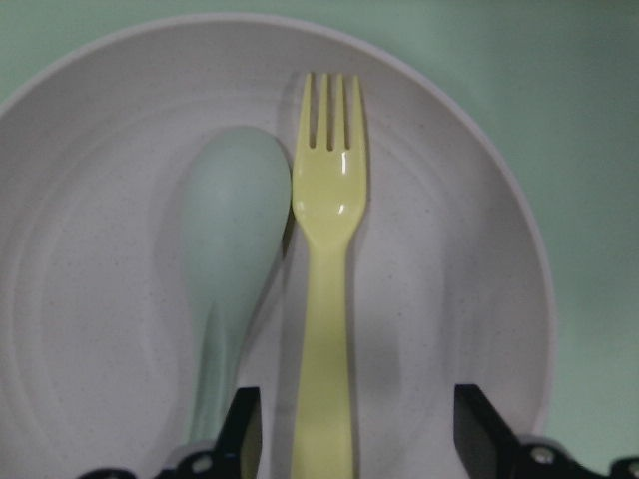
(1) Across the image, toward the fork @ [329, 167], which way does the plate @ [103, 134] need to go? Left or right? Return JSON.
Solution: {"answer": "right"}
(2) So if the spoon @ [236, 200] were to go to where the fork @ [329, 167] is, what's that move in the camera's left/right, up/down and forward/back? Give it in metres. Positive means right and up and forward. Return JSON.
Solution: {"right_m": 0.029, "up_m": 0.012, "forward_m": 0.009}
